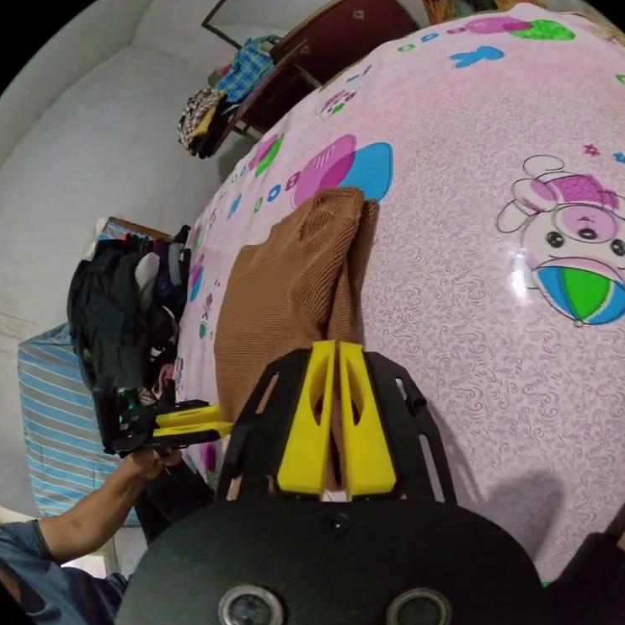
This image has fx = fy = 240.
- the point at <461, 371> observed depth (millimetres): 163
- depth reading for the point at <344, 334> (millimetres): 232
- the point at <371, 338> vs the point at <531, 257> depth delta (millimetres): 102
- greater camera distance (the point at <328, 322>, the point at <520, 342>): point at <328, 322>
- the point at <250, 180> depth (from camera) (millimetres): 735
